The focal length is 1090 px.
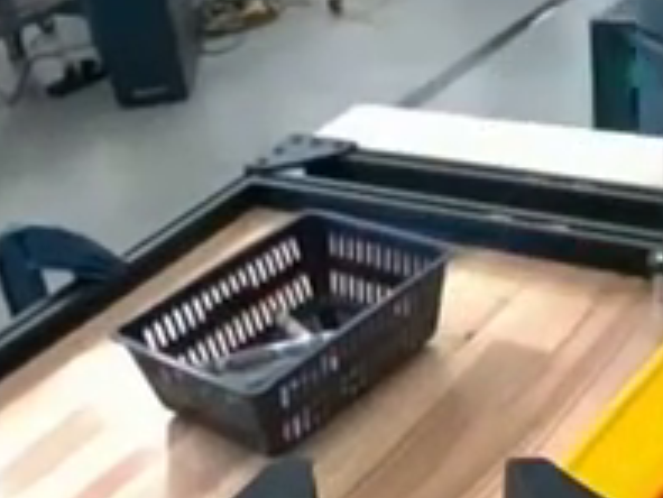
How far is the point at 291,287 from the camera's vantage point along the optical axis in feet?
2.08

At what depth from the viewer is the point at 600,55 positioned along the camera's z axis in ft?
7.42

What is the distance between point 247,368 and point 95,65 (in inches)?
152.63

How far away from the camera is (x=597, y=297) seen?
61.3 centimetres

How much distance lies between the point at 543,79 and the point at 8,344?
3004 mm

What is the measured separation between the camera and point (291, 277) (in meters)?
0.63

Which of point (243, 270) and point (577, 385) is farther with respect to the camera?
point (243, 270)

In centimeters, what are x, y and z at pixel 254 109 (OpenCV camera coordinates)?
(-26.2, -46.4, 370.4)

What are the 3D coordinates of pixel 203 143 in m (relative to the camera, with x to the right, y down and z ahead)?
(-0.408, -0.332, 3.500)

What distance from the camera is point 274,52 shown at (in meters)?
4.19

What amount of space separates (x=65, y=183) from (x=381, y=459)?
301.6 cm

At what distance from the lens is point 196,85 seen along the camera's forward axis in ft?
13.21

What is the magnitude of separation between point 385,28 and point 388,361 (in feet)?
12.32

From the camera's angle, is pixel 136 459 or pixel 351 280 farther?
pixel 351 280

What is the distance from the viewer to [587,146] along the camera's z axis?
2.512ft

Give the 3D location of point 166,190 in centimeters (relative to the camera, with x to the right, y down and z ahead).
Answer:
(-48.5, -16.9, 321.5)

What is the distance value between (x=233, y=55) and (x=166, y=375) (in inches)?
149.17

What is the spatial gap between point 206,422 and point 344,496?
90 mm

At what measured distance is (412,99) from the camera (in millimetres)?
3508

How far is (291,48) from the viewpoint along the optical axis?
420.2cm
